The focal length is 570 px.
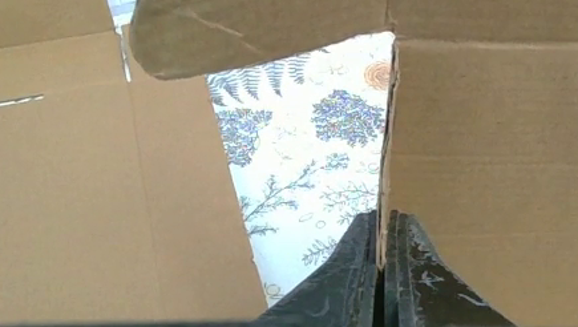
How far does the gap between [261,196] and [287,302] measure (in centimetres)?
31.4

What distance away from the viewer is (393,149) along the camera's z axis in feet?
0.47

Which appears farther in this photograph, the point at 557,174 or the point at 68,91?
the point at 68,91

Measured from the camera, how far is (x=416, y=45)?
121 mm

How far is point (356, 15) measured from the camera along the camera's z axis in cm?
11.2

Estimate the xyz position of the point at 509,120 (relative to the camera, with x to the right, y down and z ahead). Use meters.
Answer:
(0.057, -0.011, 0.141)

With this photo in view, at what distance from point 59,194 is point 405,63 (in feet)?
1.11

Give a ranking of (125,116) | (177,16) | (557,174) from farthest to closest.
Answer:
1. (125,116)
2. (557,174)
3. (177,16)

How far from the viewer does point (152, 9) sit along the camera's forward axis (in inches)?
4.15

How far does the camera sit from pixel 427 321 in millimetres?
76

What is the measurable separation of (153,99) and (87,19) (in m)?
0.11

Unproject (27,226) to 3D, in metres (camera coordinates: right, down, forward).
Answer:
(-0.161, 0.039, 0.396)

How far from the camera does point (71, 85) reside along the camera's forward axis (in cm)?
47.8

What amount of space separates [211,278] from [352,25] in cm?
26.6

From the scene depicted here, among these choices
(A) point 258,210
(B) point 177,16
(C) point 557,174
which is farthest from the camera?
(A) point 258,210

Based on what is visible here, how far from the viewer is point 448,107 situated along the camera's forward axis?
0.14m

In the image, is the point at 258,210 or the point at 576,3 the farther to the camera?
the point at 258,210

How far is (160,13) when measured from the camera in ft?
0.35

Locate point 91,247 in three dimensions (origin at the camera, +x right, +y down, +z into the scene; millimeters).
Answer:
(-119, 52, 382)

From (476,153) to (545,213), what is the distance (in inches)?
1.64

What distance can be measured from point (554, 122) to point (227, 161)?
0.29 meters

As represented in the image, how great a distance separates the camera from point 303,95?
0.47m

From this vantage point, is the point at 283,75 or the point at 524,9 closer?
the point at 524,9
